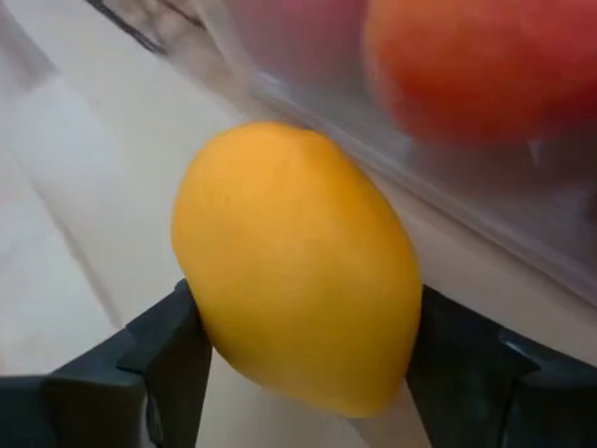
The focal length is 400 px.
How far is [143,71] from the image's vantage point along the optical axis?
8.10 inches

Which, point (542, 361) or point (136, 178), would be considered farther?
point (136, 178)

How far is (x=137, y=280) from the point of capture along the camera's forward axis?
0.150 m

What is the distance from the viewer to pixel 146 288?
14.8 cm

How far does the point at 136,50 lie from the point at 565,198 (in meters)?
0.211

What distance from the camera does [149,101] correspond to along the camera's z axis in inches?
7.64

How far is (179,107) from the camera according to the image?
0.618ft

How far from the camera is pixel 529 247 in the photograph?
0.430 feet

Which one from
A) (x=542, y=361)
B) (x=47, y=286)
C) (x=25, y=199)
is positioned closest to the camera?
(x=542, y=361)

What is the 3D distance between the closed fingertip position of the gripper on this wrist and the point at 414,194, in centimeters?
6.2

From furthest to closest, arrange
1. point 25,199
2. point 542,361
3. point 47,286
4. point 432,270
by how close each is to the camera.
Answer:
point 25,199, point 47,286, point 432,270, point 542,361

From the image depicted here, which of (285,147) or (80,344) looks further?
(80,344)

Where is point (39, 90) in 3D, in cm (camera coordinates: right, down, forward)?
(-14.7, -7.6, 21.6)

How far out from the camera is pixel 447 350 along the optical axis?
0.079 m

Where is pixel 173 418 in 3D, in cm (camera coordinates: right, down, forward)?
(-2.2, 3.4, 6.9)

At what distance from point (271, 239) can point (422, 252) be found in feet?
0.248

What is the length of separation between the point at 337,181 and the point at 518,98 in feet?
0.134

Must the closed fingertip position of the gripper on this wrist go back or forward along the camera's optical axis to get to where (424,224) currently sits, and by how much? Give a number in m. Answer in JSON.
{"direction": "forward", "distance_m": 0.031}

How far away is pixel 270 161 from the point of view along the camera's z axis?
8.2cm

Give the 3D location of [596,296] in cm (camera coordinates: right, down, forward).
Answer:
(8.5, 2.1, 12.2)

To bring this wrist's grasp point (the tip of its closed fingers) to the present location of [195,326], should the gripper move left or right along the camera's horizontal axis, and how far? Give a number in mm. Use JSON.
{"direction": "left", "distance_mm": 23}

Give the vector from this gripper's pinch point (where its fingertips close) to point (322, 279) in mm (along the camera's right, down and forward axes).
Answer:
(3, -10, -35)

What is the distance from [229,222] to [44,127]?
177 millimetres

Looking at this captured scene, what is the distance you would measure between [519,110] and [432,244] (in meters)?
0.058

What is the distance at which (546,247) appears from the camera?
13.0 cm

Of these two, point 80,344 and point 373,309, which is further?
point 80,344

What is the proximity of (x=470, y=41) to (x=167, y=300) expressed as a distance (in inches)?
3.25
